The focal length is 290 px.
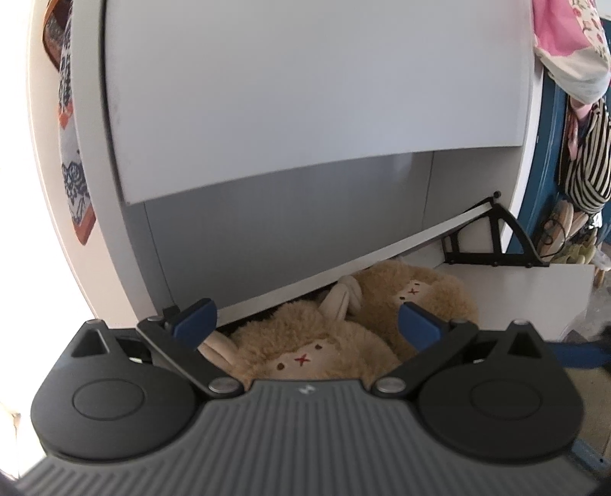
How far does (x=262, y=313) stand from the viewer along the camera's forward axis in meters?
0.184

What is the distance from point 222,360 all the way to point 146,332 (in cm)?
7.3

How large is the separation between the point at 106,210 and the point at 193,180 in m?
0.036

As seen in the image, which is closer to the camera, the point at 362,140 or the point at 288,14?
the point at 288,14

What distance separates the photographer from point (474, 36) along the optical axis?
0.154 m

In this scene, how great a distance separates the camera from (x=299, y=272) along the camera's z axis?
1.264 ft

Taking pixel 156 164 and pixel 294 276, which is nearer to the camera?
pixel 156 164

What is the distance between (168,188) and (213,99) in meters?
0.037

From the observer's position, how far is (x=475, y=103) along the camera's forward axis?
0.609 ft

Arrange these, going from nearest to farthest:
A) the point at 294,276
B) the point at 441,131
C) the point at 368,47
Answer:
1. the point at 368,47
2. the point at 441,131
3. the point at 294,276

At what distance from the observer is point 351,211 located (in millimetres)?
392

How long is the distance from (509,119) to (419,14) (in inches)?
7.90

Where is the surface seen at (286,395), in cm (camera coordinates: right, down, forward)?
(-0.5, 3.4, 5.8)

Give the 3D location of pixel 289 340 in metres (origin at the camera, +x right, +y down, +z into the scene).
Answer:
(-0.009, 0.052, 0.148)

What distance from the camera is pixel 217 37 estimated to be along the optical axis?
80 millimetres

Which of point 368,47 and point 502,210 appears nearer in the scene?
point 368,47

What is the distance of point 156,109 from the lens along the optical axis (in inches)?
3.18

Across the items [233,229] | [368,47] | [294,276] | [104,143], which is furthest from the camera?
[294,276]

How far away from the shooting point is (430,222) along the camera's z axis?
0.500 metres

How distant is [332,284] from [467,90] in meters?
0.187

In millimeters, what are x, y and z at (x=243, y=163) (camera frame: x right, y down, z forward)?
(-25, -32, 108)

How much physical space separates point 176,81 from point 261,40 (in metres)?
0.037

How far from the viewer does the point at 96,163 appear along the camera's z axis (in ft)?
0.247
